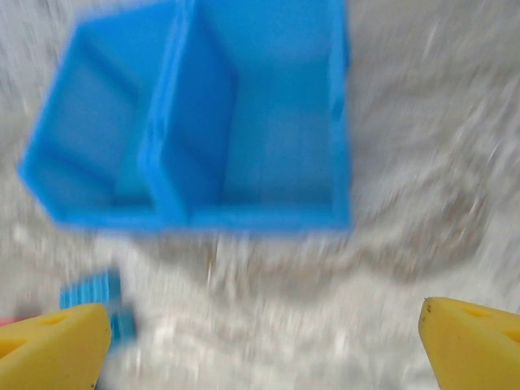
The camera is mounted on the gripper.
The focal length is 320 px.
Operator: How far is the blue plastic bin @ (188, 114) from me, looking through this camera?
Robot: From where the picture was taken, the blue plastic bin @ (188, 114) is about 11.5 inches away.
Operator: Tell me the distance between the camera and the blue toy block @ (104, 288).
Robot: The blue toy block @ (104, 288) is at a depth of 13.1 inches.
